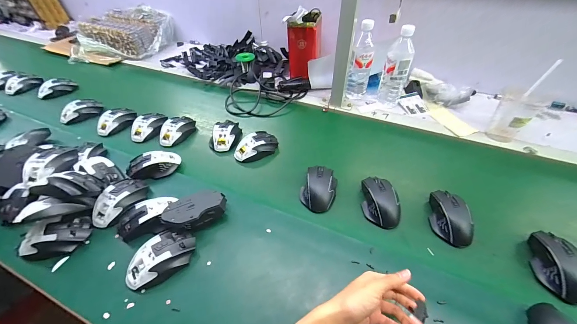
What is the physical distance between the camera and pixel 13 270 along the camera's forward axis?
43.8 centimetres

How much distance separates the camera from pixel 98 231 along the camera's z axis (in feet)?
1.594

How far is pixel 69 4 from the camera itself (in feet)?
4.268

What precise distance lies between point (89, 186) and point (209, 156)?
0.816 feet

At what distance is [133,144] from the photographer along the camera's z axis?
2.223 ft

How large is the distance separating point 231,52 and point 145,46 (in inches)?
13.98

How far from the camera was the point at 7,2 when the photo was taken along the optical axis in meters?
1.286

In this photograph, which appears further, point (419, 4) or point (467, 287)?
point (419, 4)

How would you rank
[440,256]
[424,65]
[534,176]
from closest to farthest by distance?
[440,256]
[534,176]
[424,65]

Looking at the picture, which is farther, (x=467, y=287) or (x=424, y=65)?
(x=424, y=65)

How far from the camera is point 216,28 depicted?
106.4cm

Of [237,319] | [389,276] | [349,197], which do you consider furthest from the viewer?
[349,197]

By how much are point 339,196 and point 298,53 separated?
0.502m

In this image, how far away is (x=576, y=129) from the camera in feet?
2.438

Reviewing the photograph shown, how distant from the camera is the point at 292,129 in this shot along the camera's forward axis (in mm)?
901

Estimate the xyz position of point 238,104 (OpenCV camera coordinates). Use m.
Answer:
(-0.160, -0.182, 0.794)

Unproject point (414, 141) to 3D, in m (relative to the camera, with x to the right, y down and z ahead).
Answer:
(0.374, -0.061, 0.740)

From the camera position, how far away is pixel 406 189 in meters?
0.821

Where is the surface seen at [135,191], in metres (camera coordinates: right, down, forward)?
(-0.322, 0.062, 0.525)

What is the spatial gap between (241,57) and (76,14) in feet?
3.529

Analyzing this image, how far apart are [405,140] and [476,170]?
0.195 meters

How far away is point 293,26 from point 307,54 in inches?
3.58
